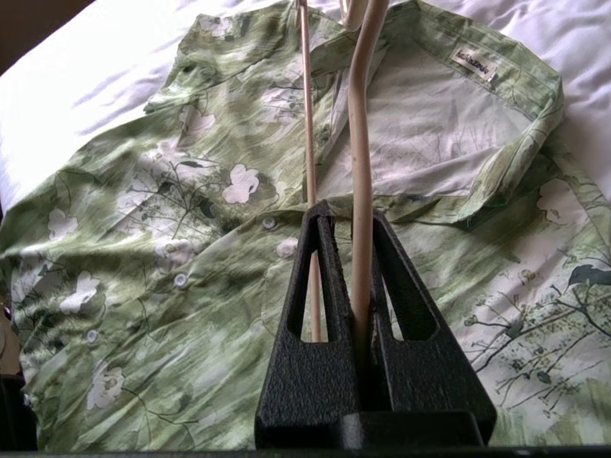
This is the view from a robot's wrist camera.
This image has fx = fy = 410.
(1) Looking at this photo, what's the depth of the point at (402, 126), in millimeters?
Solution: 404 millimeters
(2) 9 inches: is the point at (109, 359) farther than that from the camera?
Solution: Yes
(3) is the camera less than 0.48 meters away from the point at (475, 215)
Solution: Yes
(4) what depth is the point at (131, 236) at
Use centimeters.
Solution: 45.4 centimeters
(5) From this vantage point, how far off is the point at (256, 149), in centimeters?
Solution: 46.0 centimeters
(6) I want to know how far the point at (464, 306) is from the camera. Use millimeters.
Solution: 315 millimeters
